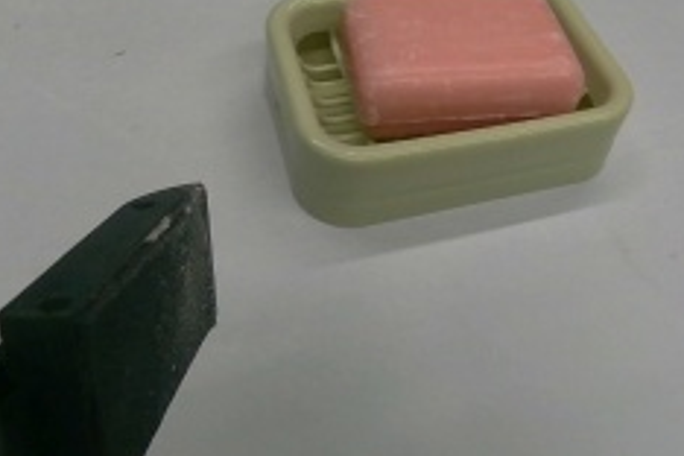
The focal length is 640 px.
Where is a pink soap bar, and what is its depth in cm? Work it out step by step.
Pixel: (463, 59)
Edges: (350, 65), (571, 45)
Span in the image = sqrt((571 - 350)^2 + (65 - 45)^2) = 222 px
Real span ≈ 7.5 cm
Depth = focal length * real span / span in the image = 640 * 7.5 / 222 = 21.6 cm
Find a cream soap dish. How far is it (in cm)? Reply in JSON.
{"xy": [437, 173], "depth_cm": 20.8}
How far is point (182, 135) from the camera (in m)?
0.230
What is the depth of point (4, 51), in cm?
24.3
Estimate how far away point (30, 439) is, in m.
0.066
